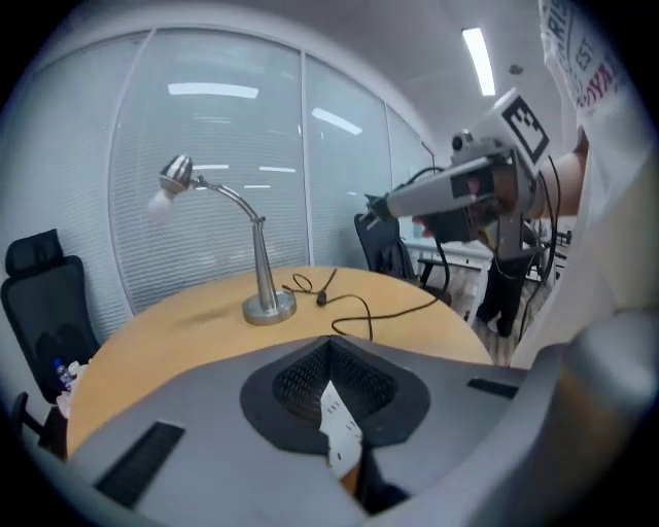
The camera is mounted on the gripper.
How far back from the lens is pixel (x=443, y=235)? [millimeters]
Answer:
168 mm
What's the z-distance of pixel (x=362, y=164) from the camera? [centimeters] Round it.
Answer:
122 cm
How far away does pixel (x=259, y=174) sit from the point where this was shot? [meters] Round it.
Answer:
0.75 m
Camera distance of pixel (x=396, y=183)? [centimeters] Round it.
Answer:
162 cm
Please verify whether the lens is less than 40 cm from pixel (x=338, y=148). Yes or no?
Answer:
no
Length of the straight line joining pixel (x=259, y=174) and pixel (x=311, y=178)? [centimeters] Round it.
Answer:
34 cm
